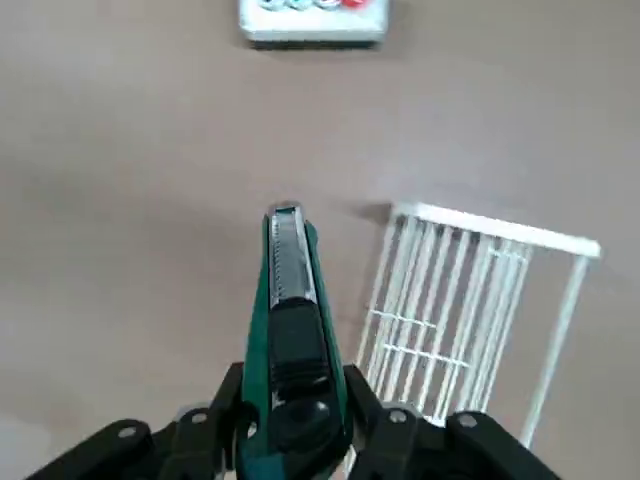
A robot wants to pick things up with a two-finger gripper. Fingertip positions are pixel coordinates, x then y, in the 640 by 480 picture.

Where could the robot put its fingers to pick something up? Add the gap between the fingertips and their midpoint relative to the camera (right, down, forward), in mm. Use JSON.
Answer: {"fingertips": [[500, 247], [509, 213]], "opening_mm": 35, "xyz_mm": [188, -11, 394]}

